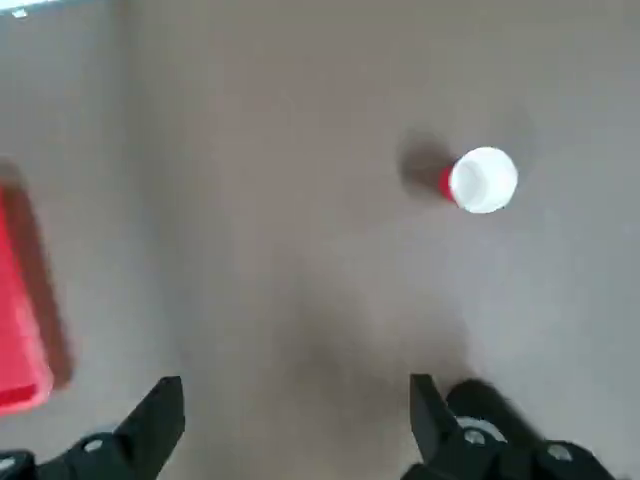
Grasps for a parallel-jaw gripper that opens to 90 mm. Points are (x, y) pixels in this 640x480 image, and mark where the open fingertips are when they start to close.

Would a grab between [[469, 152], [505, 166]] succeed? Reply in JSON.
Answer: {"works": false, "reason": "too_narrow"}

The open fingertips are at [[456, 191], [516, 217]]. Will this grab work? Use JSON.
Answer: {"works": false, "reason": "slips"}

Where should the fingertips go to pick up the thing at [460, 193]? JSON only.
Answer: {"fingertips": [[472, 143], [482, 218]]}

